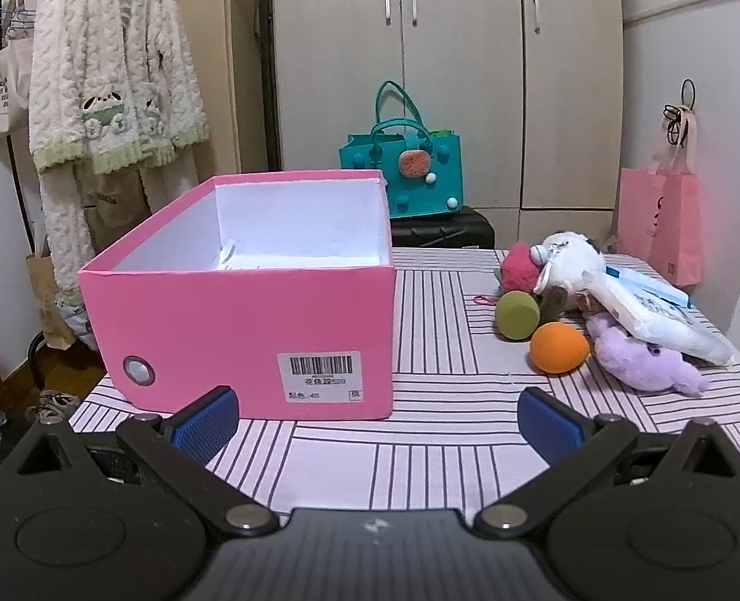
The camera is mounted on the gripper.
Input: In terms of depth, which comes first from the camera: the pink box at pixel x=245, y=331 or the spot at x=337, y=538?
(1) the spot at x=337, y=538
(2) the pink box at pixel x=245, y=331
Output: (1) the spot at x=337, y=538
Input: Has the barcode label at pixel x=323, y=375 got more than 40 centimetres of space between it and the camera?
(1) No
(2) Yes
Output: (1) No
